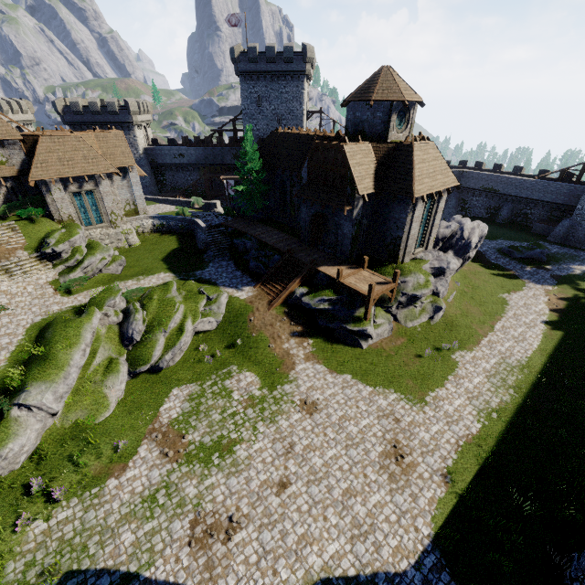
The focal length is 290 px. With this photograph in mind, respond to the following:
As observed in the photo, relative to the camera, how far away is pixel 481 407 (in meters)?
17.8

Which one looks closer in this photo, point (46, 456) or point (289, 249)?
point (46, 456)

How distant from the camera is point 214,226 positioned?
33938mm

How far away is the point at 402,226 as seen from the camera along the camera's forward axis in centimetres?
2316

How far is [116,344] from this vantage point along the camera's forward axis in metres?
19.8

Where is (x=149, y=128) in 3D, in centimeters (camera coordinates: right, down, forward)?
(-2684, -3078, 5488)

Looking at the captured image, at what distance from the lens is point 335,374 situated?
782 inches

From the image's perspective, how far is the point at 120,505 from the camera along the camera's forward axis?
13289 millimetres

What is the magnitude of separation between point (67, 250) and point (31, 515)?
1969 cm

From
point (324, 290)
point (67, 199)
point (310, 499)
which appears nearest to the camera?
point (310, 499)

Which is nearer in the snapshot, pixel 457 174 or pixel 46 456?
pixel 46 456

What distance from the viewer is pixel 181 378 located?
19.5 m

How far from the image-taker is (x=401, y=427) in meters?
16.6

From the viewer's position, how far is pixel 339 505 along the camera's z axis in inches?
525

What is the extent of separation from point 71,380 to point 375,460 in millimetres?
16869

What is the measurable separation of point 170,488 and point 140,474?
180 centimetres

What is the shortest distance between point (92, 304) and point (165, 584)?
16.7 metres

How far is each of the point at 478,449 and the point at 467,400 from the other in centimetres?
326

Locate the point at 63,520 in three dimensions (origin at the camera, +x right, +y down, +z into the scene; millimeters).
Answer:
(-9975, 9935, 12742)

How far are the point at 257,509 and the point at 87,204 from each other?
1207 inches

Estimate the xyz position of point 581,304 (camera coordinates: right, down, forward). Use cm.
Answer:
(2717, 116, 2747)

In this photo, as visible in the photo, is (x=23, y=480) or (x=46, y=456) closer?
(x=23, y=480)

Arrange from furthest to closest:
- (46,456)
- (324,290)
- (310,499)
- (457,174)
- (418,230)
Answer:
1. (457,174)
2. (418,230)
3. (324,290)
4. (46,456)
5. (310,499)
